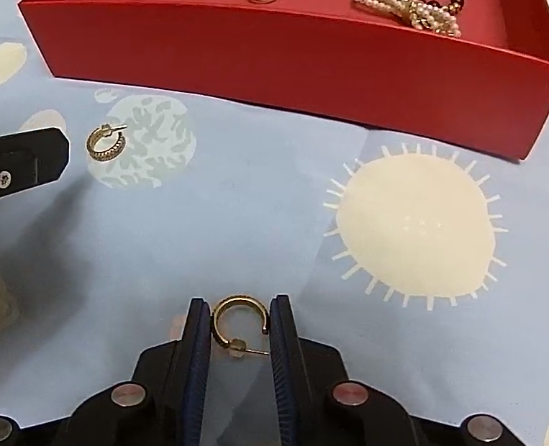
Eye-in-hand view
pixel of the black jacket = Black jacket not found
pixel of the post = (234, 323)
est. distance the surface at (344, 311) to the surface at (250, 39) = 104mm
